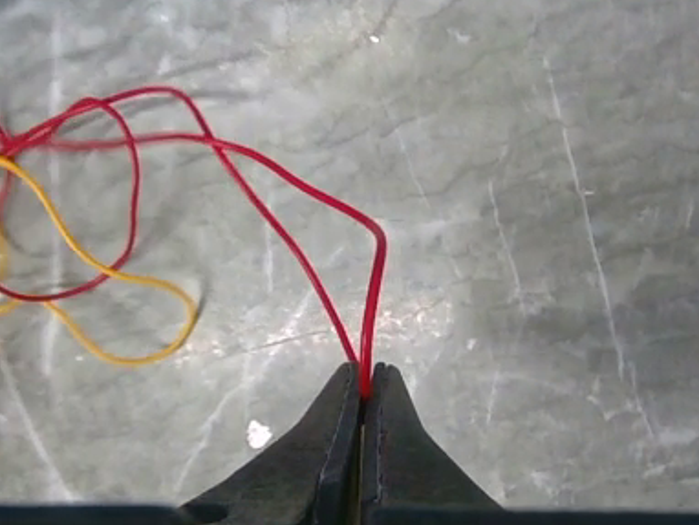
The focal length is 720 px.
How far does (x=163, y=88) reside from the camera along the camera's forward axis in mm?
220

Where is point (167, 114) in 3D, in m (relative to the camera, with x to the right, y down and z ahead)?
(-0.054, -0.044, 0.221)

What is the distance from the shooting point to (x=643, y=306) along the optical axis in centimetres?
19.0

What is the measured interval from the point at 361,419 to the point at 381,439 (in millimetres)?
11

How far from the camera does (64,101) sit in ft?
0.760

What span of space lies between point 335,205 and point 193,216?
0.047 metres

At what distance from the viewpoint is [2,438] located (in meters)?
0.271

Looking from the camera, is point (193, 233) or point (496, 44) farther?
point (193, 233)

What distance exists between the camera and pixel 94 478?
0.859 feet

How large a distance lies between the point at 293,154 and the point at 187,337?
0.071 metres

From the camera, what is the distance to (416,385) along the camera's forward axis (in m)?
0.215

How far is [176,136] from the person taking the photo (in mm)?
222

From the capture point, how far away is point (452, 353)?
210 mm

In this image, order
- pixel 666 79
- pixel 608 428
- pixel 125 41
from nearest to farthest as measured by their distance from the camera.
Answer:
pixel 666 79 → pixel 608 428 → pixel 125 41

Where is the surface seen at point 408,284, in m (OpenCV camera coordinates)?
(0.017, 0.006, 0.209)

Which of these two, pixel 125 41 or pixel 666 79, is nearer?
pixel 666 79

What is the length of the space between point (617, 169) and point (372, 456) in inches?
4.84

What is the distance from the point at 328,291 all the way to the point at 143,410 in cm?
8.2

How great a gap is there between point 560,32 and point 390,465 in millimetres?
134

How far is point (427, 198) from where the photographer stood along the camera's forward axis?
0.202 m

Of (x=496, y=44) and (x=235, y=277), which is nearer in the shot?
(x=496, y=44)

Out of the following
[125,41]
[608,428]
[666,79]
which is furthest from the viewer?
[125,41]

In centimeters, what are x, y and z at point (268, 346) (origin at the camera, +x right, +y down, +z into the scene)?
(-2.5, 2.7, 22.8)
